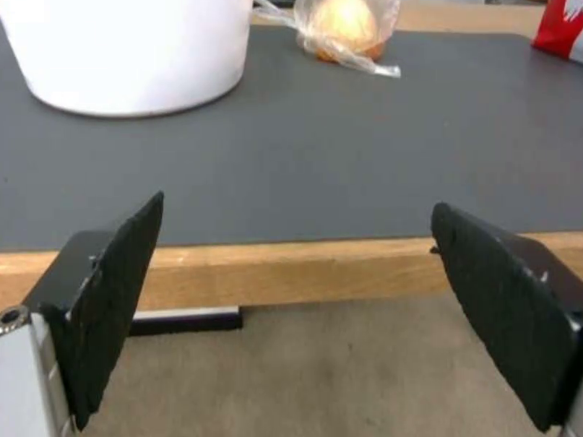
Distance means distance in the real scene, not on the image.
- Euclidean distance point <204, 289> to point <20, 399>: 10.3 centimetres
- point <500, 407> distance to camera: 101.8 centimetres
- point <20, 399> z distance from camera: 5.8 centimetres
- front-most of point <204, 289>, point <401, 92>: Point <204, 289>
